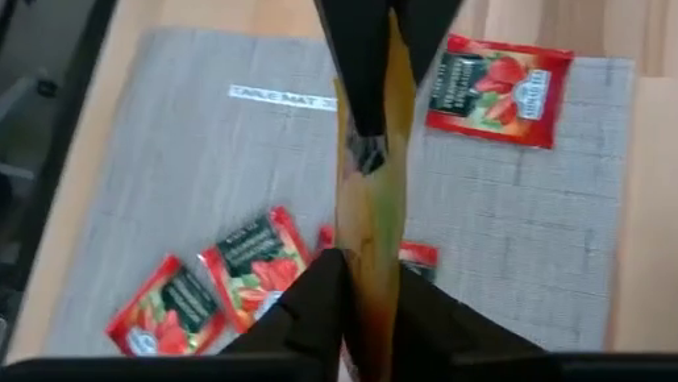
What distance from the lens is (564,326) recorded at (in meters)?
0.237

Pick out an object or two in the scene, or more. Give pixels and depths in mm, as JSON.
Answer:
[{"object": "sachet", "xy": [373, 232], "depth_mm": 84}]

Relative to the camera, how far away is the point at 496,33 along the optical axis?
284mm

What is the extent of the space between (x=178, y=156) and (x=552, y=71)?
26.3 cm

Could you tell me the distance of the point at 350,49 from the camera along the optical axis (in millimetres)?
75

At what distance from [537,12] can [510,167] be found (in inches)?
4.18

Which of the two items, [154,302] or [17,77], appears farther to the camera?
[17,77]

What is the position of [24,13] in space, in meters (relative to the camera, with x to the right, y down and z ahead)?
(-1.326, -0.745, 1.700)

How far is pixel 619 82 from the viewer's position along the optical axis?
0.260 metres

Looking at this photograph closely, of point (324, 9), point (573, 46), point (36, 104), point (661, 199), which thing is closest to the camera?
point (324, 9)

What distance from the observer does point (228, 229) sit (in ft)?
0.965

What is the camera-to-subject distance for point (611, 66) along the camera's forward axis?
0.263m

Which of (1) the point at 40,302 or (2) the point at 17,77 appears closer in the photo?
(1) the point at 40,302

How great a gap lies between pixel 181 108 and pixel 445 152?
204 mm

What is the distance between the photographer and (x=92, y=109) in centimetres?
35.1

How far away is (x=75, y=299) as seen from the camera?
0.310m

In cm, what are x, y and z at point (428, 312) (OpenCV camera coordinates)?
(1.5, 2.0, 7.1)

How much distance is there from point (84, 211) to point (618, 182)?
0.370 m
